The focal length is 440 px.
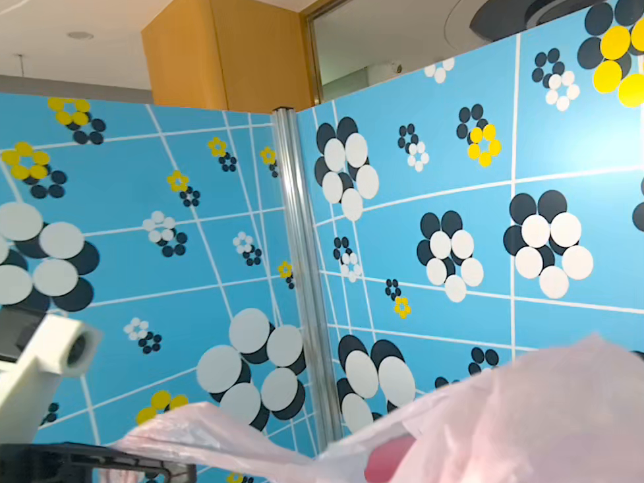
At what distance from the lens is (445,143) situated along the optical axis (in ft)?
2.046

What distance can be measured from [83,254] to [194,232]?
15.3 cm

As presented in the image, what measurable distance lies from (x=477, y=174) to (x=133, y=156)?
519 mm

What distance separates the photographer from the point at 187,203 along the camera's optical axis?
80.1 cm

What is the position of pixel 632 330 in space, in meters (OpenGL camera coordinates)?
(0.363, -0.097, -0.448)

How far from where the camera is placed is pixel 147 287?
0.764m

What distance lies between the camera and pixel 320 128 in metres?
0.821

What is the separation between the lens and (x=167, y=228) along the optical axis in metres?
0.784

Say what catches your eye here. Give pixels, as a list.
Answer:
- plastic bag (556,468)

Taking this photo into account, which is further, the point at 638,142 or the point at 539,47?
the point at 539,47

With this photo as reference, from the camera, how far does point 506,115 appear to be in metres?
0.544

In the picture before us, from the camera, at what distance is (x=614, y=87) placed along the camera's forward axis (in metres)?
0.439

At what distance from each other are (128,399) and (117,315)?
0.393 ft

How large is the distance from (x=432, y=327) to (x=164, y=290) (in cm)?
43.3

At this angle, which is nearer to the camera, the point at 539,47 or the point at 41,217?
the point at 539,47

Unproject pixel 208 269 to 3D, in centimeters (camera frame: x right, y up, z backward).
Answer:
(-18.1, -4.7, -81.6)

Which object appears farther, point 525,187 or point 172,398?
point 172,398

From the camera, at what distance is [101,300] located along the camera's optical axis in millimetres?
730
